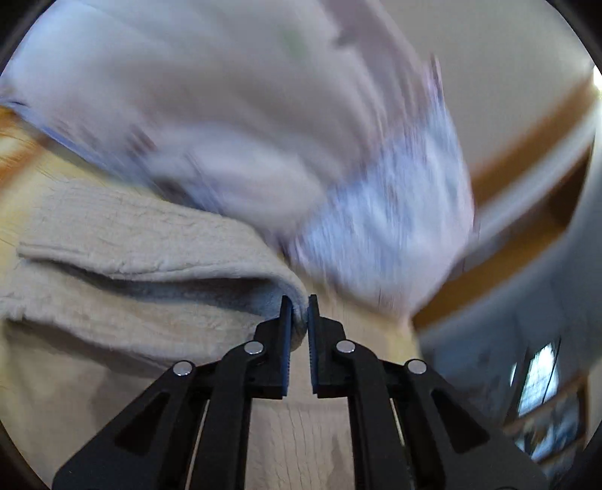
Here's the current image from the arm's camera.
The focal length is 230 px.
Of the surface at (455, 271) and the surface at (171, 168), the more distant from the viewpoint is the surface at (455, 271).
The camera sees the surface at (322, 51) at a depth of 15.6cm.
The distance of the surface at (171, 168) from the surface at (306, 63) is about 15.8cm.
From the camera's viewpoint, the closer of the surface at (318, 111) and the surface at (358, 279) is the surface at (318, 111).
Of the surface at (291, 253) and the surface at (306, 63), the camera is farther from the surface at (291, 253).
